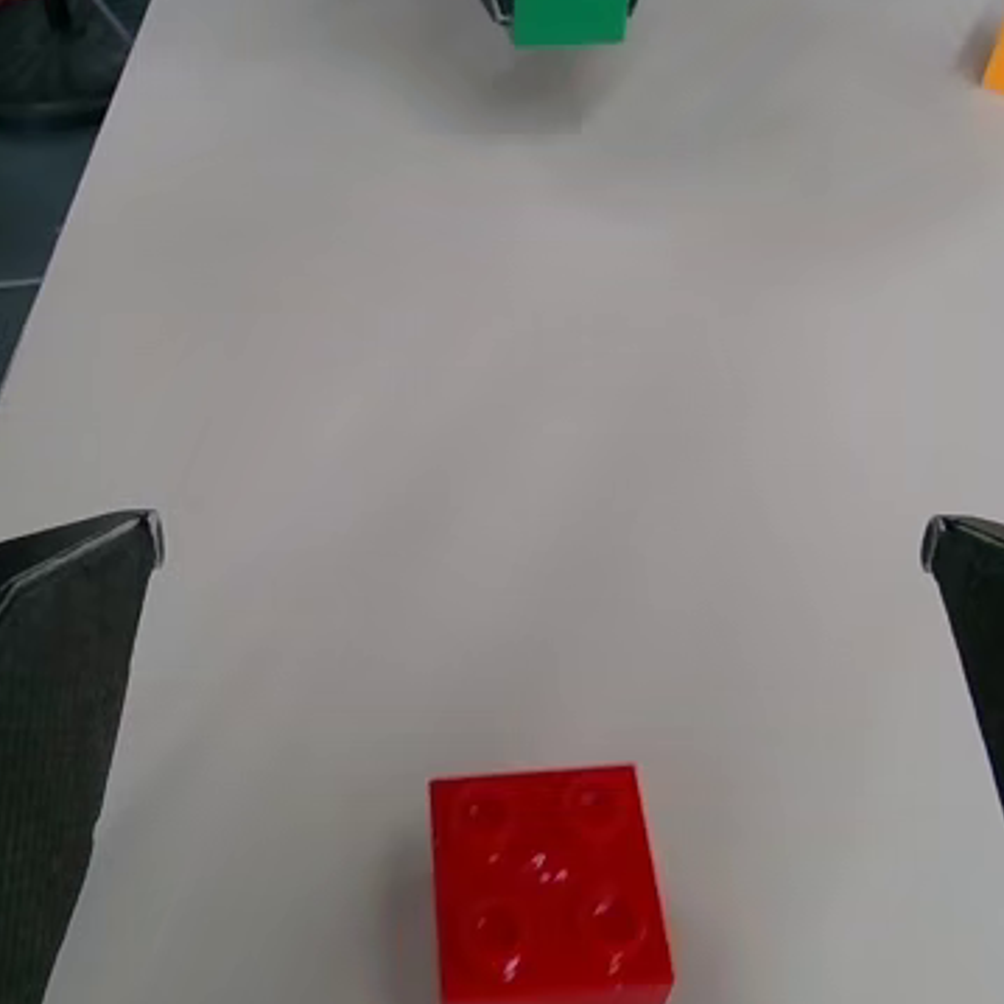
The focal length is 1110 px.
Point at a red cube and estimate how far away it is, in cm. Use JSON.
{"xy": [552, 924], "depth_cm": 14.7}
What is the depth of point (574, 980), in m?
0.143
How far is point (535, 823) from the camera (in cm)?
15.6
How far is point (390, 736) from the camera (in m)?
0.199
